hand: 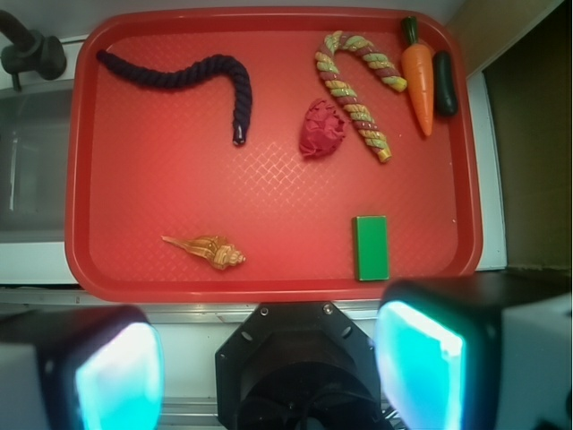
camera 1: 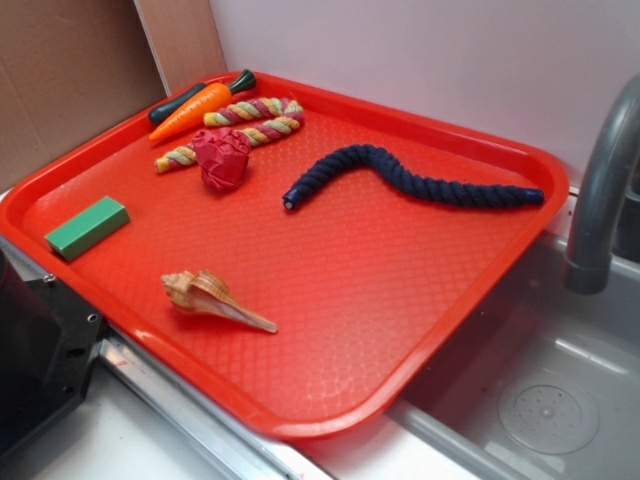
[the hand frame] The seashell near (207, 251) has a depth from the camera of 27.9cm.
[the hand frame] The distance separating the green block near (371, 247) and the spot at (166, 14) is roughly 31.8cm.
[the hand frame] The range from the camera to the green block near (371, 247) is 28.3cm.
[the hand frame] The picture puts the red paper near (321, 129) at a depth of 28.2cm.
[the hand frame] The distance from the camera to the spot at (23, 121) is 30.8cm.
